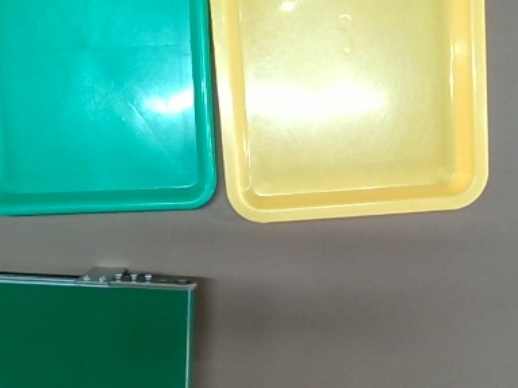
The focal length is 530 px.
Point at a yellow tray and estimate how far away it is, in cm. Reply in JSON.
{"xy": [345, 53], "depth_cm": 53.8}
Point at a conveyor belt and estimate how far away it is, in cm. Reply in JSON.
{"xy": [2, 342], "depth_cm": 50.7}
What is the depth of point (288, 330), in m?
0.58
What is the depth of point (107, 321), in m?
0.51
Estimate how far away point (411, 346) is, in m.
0.58
